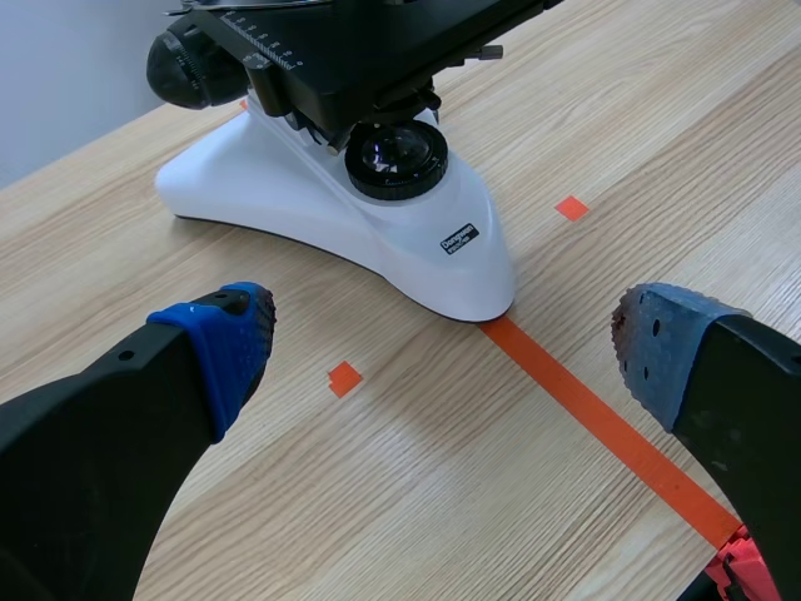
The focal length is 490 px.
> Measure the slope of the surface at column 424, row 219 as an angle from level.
36 degrees
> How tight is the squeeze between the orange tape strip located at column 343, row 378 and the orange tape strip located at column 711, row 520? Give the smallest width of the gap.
0.086m
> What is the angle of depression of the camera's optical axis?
56 degrees
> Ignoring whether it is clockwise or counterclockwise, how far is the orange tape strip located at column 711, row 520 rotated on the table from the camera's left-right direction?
51 degrees
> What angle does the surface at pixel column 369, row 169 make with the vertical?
77 degrees
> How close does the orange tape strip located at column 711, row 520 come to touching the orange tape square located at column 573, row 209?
0.102m
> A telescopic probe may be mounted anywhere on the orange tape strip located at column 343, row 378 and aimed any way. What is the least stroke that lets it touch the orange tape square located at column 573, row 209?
0.197m
